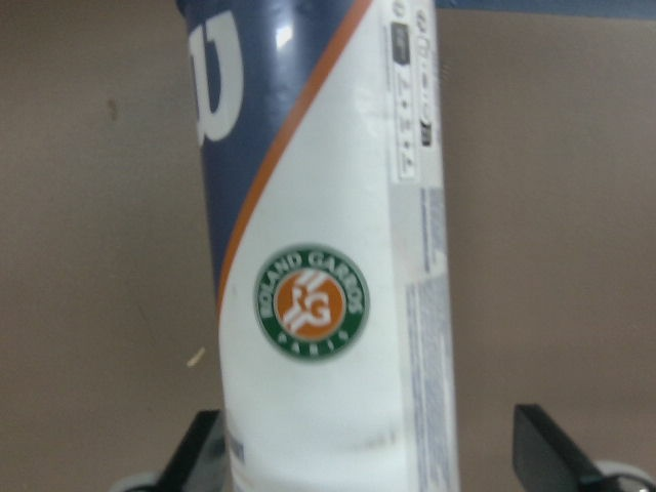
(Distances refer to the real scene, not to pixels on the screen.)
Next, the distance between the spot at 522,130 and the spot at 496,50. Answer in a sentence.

They're about 3.3 cm apart.

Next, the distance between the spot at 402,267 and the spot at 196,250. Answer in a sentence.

They're about 10.7 cm apart.

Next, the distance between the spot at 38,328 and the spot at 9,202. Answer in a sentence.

They're about 5.0 cm apart.

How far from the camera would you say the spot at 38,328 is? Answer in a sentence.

That's 18.6 cm.

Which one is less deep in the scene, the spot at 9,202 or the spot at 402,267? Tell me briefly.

Closer: the spot at 402,267

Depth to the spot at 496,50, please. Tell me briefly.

Around 18.8 cm.

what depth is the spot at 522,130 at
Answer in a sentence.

I'd estimate 19.2 cm.

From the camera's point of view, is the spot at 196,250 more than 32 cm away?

No.

